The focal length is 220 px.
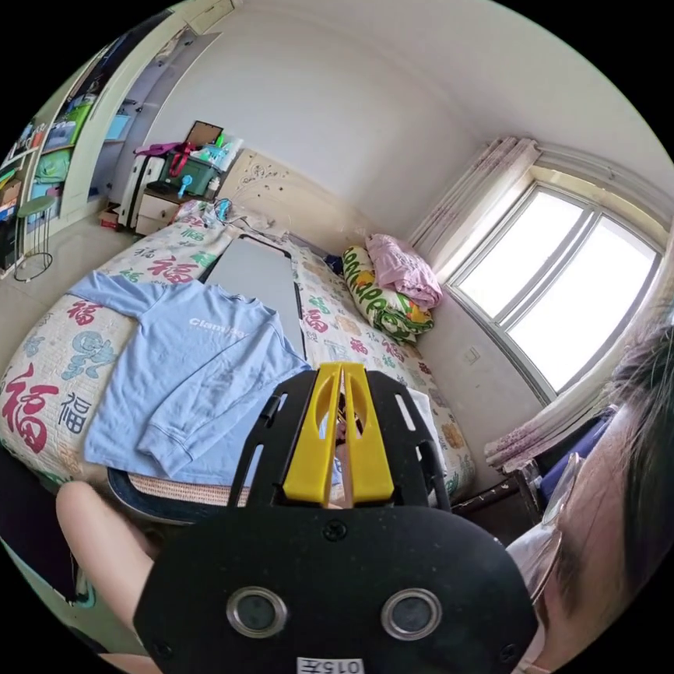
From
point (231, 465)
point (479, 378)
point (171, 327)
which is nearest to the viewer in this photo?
point (231, 465)

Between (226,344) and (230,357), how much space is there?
102 mm

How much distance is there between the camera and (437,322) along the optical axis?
292.5cm

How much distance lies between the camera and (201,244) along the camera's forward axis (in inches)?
71.15

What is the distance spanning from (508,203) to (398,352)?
10.163 feet

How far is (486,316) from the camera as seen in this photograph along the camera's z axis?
2.57 metres

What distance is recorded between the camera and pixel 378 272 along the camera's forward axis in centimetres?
276.7

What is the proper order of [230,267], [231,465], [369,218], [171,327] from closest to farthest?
[231,465] < [171,327] < [230,267] < [369,218]

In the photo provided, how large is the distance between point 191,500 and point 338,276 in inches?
133.87

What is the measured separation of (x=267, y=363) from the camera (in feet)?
3.80

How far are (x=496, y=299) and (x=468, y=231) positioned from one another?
3.641ft

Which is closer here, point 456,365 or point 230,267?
point 230,267

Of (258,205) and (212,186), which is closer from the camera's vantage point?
(212,186)

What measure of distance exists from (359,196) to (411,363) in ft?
9.97

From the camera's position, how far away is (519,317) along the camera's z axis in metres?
2.22

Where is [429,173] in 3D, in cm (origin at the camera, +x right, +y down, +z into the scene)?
(169.3, -309.9, 325.8)

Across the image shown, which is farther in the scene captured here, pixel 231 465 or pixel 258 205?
pixel 258 205

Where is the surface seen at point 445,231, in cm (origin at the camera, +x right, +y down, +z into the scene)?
(173.5, -173.8, 307.4)

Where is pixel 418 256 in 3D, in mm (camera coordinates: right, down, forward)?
(1256, -1274, 3162)

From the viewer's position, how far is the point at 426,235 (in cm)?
350.3

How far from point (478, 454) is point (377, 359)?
1.48 m

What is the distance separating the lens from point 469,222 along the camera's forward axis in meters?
2.72

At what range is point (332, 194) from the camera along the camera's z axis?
11.276 feet
